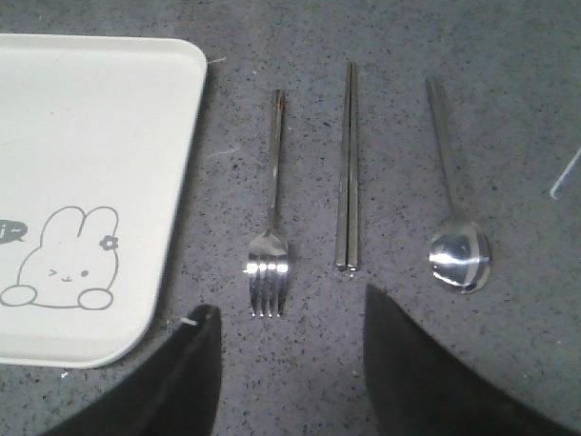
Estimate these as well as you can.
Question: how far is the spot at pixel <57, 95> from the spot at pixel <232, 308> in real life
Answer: ~22.9 centimetres

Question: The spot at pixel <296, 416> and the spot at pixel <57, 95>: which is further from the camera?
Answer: The spot at pixel <57, 95>

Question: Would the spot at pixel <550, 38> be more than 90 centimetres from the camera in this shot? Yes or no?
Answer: No

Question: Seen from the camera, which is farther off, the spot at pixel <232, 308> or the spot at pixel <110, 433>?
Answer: The spot at pixel <232, 308>

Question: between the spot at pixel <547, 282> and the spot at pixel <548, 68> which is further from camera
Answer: The spot at pixel <548, 68>

